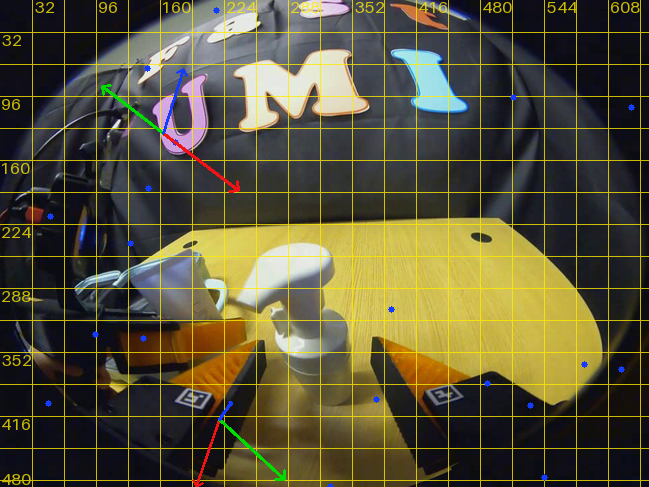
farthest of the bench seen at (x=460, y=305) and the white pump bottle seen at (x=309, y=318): bench
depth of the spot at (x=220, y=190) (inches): 24.1
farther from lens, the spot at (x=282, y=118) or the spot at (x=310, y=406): spot at (x=282, y=118)
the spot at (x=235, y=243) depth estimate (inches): 22.6
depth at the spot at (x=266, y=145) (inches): 20.9
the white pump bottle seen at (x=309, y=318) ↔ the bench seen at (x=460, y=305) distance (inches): 10.5
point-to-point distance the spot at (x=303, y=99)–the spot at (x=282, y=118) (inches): 3.3
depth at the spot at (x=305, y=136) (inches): 20.0
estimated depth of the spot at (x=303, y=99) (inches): 18.1
